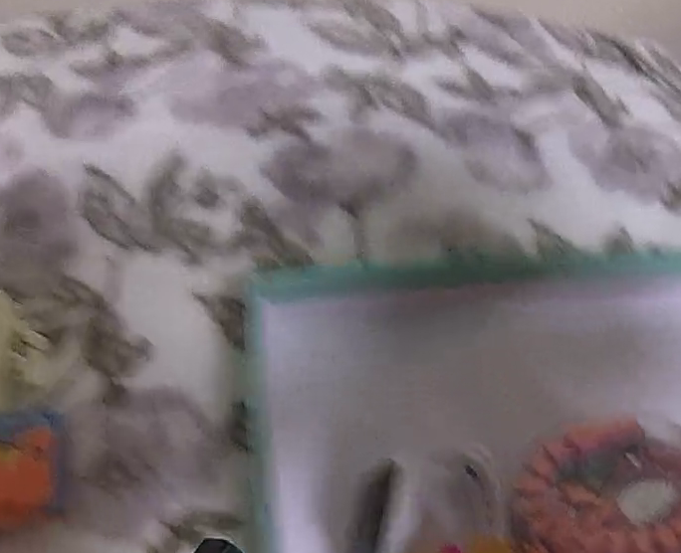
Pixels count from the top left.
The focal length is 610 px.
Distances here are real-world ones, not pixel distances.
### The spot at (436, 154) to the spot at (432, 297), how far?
9.1 centimetres.

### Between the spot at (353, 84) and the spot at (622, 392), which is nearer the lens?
The spot at (622, 392).

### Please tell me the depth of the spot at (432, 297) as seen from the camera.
23.9 centimetres.

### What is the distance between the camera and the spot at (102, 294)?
25.1 centimetres.

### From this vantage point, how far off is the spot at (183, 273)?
25.7 centimetres.

